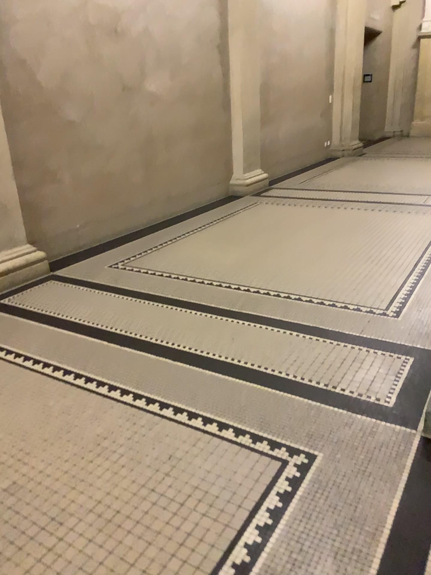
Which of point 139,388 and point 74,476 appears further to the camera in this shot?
point 139,388

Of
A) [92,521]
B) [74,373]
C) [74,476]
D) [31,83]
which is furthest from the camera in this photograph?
[31,83]

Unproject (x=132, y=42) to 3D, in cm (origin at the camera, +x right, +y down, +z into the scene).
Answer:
(-83, -241, 482)

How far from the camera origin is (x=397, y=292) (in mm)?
3221

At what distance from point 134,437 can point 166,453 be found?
0.18 metres

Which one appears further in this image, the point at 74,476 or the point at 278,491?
the point at 74,476

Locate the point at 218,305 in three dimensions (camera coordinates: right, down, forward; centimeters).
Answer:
(2, 16, 322)

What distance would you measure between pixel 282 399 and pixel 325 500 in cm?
59

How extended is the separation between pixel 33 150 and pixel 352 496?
358 centimetres

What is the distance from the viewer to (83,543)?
152cm

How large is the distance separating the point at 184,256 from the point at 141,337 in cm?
152

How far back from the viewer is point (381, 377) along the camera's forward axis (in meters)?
2.31

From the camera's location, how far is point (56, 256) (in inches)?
174

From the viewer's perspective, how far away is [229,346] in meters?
2.68

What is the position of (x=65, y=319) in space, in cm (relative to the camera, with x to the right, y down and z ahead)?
(-98, 25, 313)

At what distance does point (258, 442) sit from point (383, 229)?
3.39 meters

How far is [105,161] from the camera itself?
4766 millimetres

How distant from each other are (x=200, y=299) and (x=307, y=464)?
171 centimetres

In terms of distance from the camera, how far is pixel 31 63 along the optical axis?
3.85 m

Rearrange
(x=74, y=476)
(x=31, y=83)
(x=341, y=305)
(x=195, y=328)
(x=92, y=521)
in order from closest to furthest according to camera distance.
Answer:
(x=92, y=521), (x=74, y=476), (x=195, y=328), (x=341, y=305), (x=31, y=83)

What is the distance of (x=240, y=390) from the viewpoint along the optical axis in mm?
2277

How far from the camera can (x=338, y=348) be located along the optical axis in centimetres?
260

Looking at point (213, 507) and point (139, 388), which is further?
point (139, 388)
